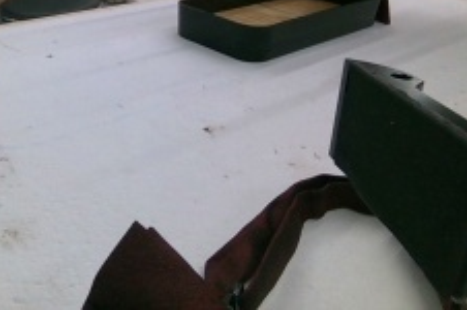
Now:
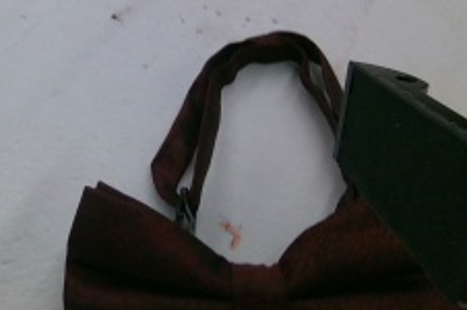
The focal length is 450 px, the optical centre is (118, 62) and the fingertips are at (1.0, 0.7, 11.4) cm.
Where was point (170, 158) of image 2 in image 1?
[231, 261]
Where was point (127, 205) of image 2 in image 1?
[171, 255]
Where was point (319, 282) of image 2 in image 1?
out of view
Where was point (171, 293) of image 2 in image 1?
out of view
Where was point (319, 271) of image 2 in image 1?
out of view
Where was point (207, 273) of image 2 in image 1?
out of view
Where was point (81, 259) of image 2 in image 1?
[102, 302]
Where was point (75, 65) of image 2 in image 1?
[155, 155]
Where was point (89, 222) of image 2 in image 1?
[127, 257]
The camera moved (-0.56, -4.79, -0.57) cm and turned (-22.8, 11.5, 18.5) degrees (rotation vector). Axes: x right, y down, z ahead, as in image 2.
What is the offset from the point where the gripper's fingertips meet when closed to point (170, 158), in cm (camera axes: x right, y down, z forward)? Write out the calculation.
Match in image 1: (231, 261)
Lens distortion: small
Corrected for the turn = (231, 261) rotated by (22.8, -11.5, -18.5) degrees = (158, 43)
Parallax in y = 43 - 158 = -115 px
Pixels from centre = 43 - 62 = -19 px
Depth = (focal length · move down - pixels from centre · move ahead) / parallax = (450 · (-4.79) - (-19) · (-0.57)) / (-115) = (-2155.5 - 10.83) / (-115) = -2166.33 / (-115) = 18.8 cm
Right of the camera = (x - centre x) · depth / focal length = (170 - 118) · 18.8 / 450 = 2.2 cm
Down from the camera = (y - centre y) · depth / focal length = (158 - 62) · 18.8 / 450 = 4.0 cm
From the fingertips = (right, down, depth) - fingertips = (2.2, 4.0, 18.8) - (1.0, 0.7, 11.4) = (1.2, 3.3, 7.4) cm
Would closing now pinch that exact spot? no
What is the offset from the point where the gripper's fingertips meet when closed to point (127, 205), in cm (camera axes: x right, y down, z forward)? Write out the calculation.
Match in image 1: (171, 255)
Lens distortion: small
Corrected for the turn = (171, 255) rotated by (22.8, -11.5, -18.5) degrees = (106, 57)
Parallax in y = 57 - 205 = -148 px
Pixels from centre = 57 - 62 = -5 px
Depth = (focal length · move down - pixels from centre · move ahead) / parallax = (450 · (-4.79) - (-5) · (-0.57)) / (-148) = (-2155.5 - 2.85) / (-148) = -2158.35 / (-148) = 14.6 cm
Right of the camera = (x - centre x) · depth / focal length = (127 - 118) · 14.6 / 450 = 0.3 cm
Down from the camera = (y - centre y) · depth / focal length = (205 - 62) · 14.6 / 450 = 4.6 cm
From the fingertips = (right, down, depth) - fingertips = (0.3, 4.6, 14.6) - (1.0, 0.7, 11.4) = (-0.7, 3.9, 3.2) cm
Would closing now pinch that exact spot? no
